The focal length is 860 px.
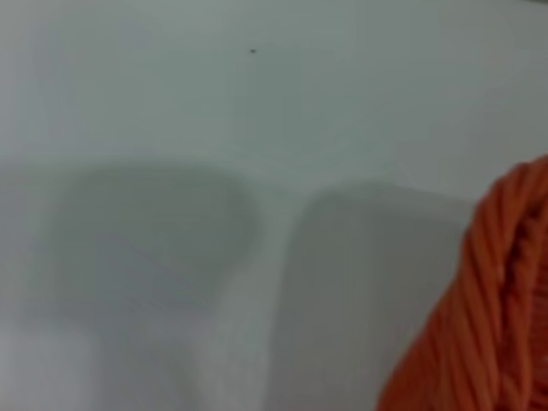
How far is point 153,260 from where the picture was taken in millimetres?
274

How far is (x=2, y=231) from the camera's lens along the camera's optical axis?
0.863 ft

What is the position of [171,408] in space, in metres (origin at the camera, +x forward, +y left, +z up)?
(0.256, 0.030, -0.061)

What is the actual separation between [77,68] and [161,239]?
0.225 feet

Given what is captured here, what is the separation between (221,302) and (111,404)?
0.048m

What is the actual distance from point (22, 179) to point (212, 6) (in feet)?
0.335

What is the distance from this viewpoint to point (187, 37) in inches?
12.39

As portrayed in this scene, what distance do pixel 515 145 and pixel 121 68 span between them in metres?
0.149

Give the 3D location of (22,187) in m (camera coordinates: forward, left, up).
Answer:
(0.271, 0.080, 0.006)

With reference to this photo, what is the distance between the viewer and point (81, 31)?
0.302 meters

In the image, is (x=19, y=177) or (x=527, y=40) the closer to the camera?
(x=19, y=177)

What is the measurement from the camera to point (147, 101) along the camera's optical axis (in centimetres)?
29.8

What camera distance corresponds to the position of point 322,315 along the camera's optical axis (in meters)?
0.283

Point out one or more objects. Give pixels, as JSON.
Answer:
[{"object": "basket", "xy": [531, 366]}]

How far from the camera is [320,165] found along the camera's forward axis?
0.307 m

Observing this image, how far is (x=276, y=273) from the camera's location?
284mm

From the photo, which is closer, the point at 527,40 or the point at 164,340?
the point at 164,340
